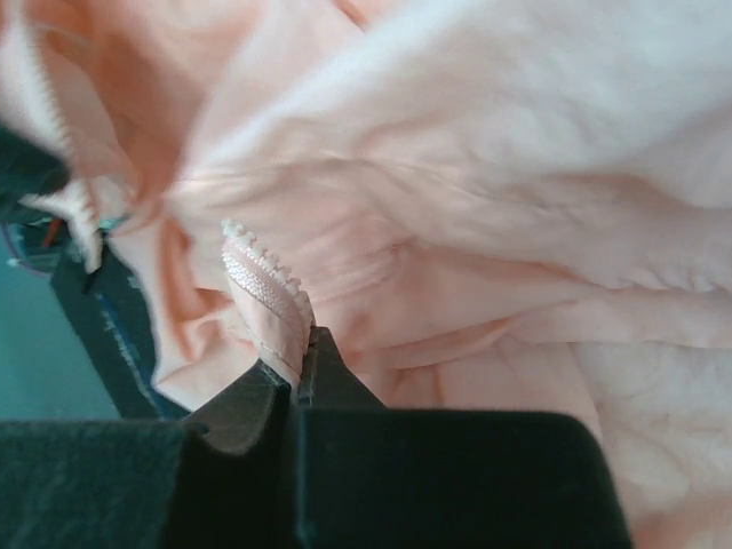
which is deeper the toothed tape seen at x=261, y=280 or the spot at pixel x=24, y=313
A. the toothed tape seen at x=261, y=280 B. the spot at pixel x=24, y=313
B. the spot at pixel x=24, y=313
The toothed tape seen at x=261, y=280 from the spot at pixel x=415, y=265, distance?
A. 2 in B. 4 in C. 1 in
B. 4 in
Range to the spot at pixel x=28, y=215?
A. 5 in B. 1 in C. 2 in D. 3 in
A. 5 in
